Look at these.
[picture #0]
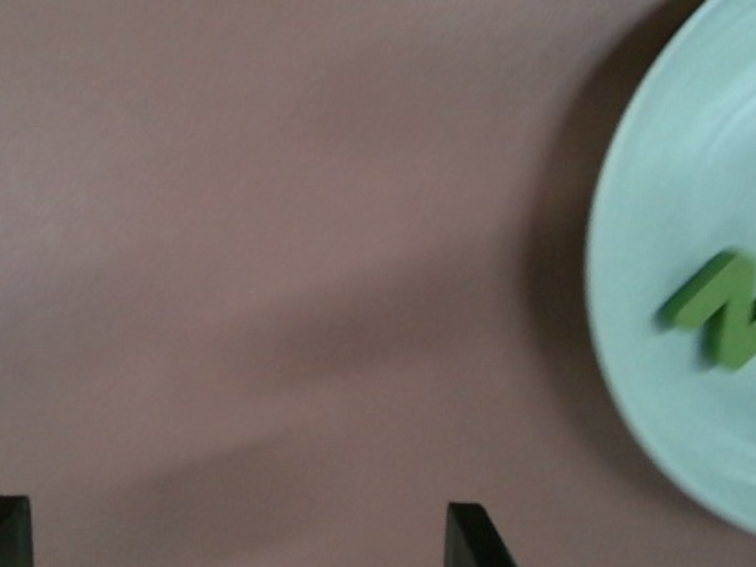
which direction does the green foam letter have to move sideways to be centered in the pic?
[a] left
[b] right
[a] left
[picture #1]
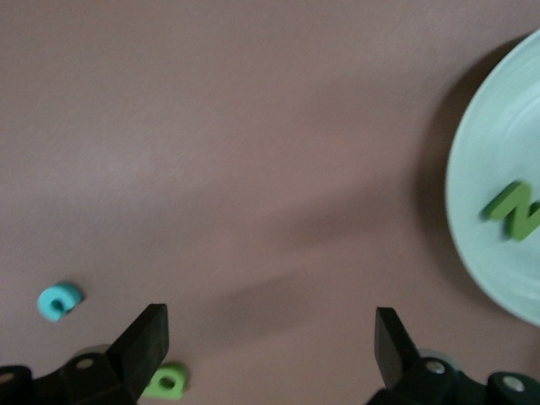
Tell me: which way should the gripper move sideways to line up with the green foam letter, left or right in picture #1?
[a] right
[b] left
[a] right
